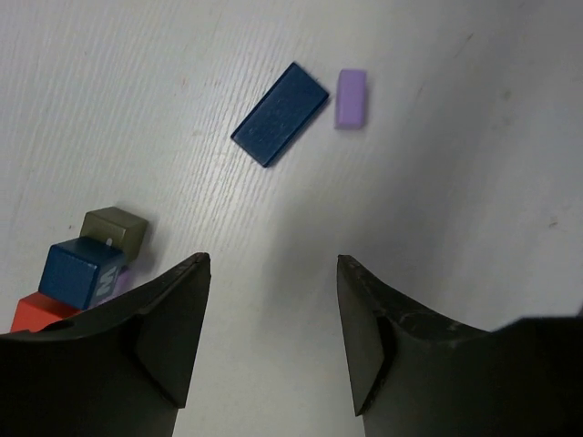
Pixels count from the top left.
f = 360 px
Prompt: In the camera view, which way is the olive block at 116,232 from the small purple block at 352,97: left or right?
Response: Left

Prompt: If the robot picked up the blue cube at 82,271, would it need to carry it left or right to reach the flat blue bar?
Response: Right

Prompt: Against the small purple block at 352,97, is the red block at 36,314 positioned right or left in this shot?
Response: Left

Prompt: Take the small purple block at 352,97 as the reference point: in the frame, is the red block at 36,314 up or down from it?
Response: Down

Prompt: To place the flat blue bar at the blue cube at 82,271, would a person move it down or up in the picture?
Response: Down

